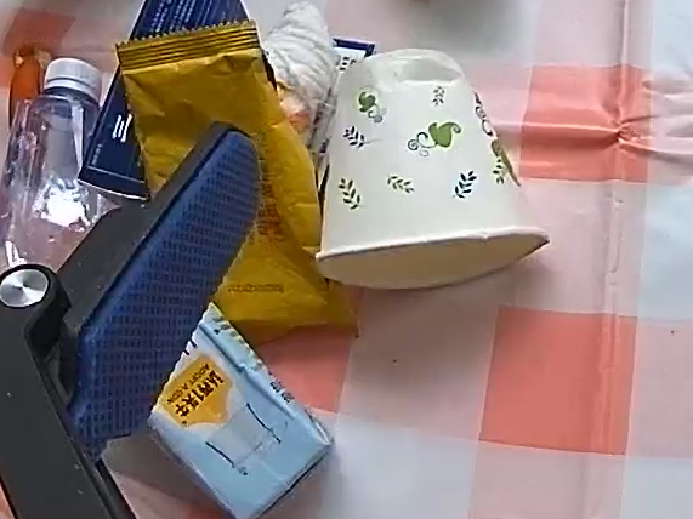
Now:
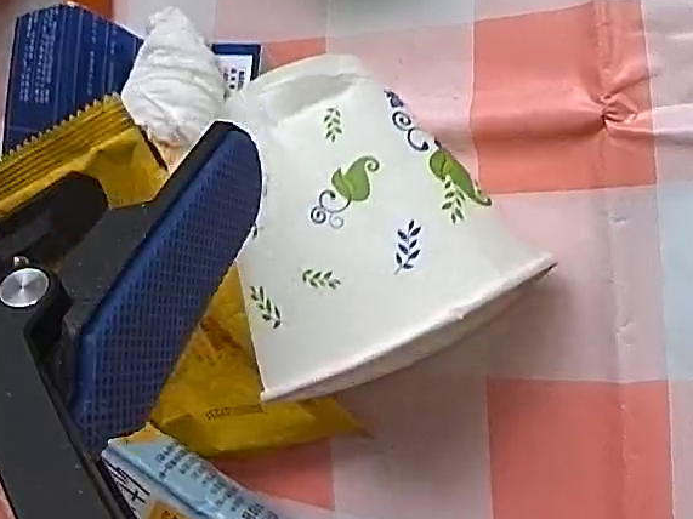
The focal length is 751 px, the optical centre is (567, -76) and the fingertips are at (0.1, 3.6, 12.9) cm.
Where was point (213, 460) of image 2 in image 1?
[251, 338]
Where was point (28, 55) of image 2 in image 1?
[166, 0]
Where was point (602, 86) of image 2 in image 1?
[618, 117]
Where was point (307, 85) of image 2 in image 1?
[427, 66]
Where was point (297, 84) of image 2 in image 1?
[422, 62]
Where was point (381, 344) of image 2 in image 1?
[432, 237]
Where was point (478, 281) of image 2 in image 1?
[508, 223]
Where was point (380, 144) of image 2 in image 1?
[464, 119]
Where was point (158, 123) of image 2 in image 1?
[280, 69]
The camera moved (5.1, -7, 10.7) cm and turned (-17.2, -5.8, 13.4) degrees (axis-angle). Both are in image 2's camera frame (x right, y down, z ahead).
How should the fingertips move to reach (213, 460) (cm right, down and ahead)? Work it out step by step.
Match in image 1: (251, 338)
Lens distortion: too large to triangulate
Depth ≈ 19.7 cm
Right of the camera ≈ -12.9 cm
Down from the camera ≈ 19.5 cm
Offset = (right, down, depth) − fingertips = (-12.9, 19.5, 19.7) − (0.1, 3.6, 12.9) = (-13.0, 15.9, 6.8) cm
Is that point where the fingertips would close? no
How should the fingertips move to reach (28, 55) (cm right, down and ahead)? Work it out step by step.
Match in image 1: (166, 0)
Lens distortion: too large to triangulate
Depth ≈ 21.5 cm
Right of the camera ≈ -19.4 cm
Down from the camera ≈ 4.7 cm
Offset = (right, down, depth) − fingertips = (-19.4, 4.7, 21.5) − (0.1, 3.6, 12.9) = (-19.5, 1.1, 8.6) cm
Is that point where the fingertips would close? no
